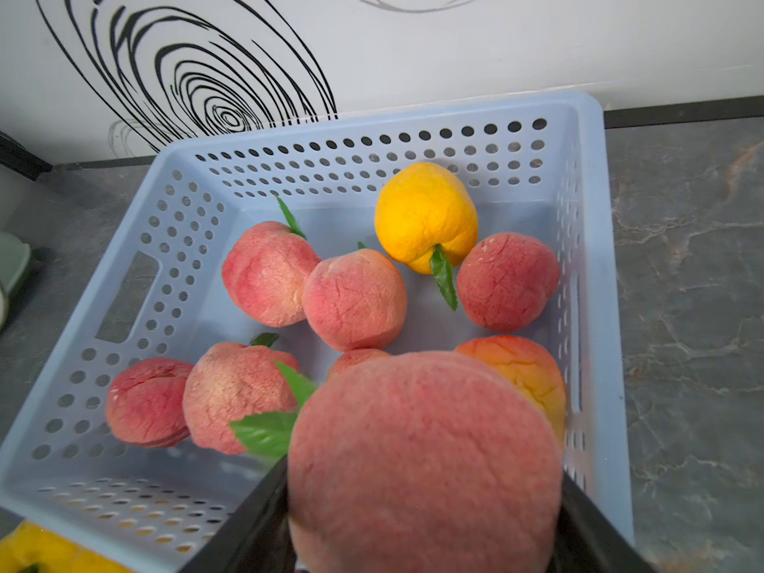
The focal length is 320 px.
Of the orange peach seen at (270, 261) and the orange-red peach seen at (509, 269), the camera is closer to the orange-red peach.
The real width of the orange-red peach seen at (509, 269) is roughly five centimetres.
From where the picture was taken, the pale blue perforated basket seen at (140, 504) is about twenty centimetres away.
